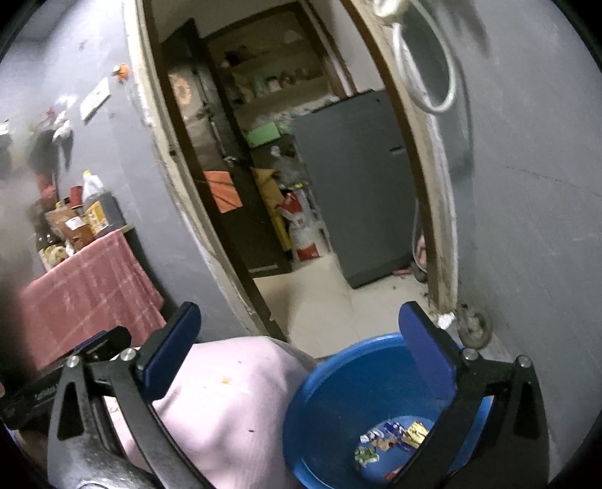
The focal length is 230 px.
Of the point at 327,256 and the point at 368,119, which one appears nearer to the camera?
the point at 368,119

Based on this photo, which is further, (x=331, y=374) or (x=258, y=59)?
(x=258, y=59)

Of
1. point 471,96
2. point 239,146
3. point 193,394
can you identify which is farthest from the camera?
point 239,146

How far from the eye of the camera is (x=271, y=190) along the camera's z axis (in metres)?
1.531

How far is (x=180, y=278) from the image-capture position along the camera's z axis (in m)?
0.702

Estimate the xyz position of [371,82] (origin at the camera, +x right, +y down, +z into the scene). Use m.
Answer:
(0.417, -0.873, 1.020)

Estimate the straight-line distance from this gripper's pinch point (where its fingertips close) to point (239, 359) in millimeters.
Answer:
201

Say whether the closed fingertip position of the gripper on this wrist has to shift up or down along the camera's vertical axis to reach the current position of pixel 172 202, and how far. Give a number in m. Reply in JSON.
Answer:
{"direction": "up", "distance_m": 0.147}

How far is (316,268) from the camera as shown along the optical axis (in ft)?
4.849

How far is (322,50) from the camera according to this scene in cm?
134.4

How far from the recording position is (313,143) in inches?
34.37

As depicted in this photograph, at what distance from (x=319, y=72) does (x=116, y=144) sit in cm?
159.3

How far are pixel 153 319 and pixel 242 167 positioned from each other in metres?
1.048

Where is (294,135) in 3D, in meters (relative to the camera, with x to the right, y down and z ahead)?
(-0.009, -0.413, 0.862)

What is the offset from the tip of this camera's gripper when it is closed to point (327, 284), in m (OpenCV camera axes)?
(0.170, 0.218, 1.152)

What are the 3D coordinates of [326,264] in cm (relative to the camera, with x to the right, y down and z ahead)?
(19.2, 16.4, 148.7)

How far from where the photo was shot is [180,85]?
3.795 ft

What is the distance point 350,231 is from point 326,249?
0.625 meters

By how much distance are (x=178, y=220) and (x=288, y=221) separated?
1011 millimetres

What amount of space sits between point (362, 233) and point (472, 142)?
0.633 m

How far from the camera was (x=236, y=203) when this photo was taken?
1.432m

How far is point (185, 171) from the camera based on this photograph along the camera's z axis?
0.618 meters

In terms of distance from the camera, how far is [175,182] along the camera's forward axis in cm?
59.9

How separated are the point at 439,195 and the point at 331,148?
478mm

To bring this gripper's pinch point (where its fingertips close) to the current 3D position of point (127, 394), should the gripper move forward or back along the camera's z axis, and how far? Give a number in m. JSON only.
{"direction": "back", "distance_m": 0.086}

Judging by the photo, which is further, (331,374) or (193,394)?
(331,374)

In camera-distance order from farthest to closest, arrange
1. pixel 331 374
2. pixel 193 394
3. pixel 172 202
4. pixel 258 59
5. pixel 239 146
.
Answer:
pixel 258 59 > pixel 239 146 > pixel 172 202 > pixel 331 374 > pixel 193 394
